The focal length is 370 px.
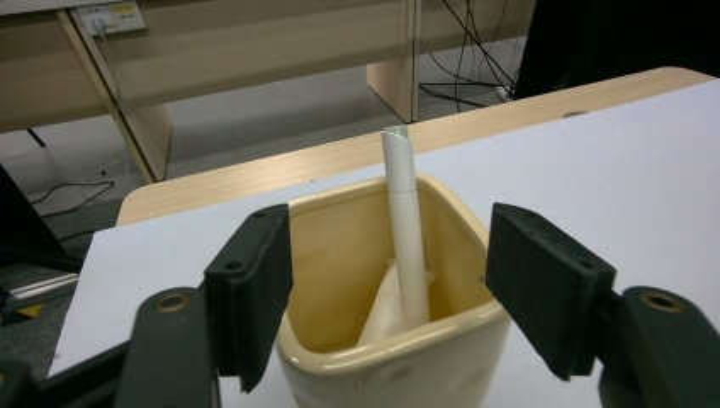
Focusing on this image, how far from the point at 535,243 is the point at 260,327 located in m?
0.060

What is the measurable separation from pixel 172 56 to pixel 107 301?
134.5 cm

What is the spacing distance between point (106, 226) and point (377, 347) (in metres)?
1.637

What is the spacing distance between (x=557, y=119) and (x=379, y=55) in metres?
1.299

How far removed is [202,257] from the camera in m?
0.294

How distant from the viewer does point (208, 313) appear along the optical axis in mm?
66

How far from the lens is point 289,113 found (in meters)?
2.061

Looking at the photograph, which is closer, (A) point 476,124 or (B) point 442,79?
(A) point 476,124

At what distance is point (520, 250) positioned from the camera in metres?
0.085

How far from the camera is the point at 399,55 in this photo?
162.5 cm

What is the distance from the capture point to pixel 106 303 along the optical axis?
0.872 ft

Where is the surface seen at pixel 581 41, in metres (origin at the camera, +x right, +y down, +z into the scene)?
(0.760, -0.557, 1.252)

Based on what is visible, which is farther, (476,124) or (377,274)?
(476,124)

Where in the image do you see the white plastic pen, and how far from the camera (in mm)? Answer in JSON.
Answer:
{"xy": [406, 233], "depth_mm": 160}

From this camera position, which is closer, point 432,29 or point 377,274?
point 377,274

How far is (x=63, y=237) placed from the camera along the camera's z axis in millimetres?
1383

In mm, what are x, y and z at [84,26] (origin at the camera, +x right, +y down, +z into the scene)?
(-904, -583, 1198)

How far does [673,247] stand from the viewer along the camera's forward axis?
0.889ft
